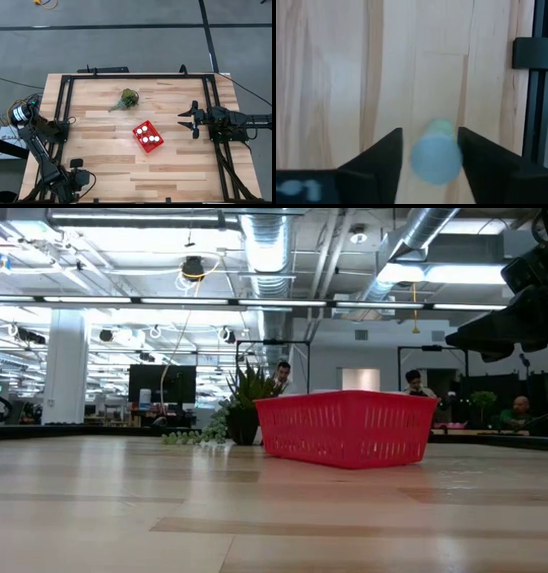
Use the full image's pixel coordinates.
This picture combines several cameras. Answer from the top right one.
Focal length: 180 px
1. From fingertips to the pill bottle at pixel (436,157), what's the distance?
0.019 m
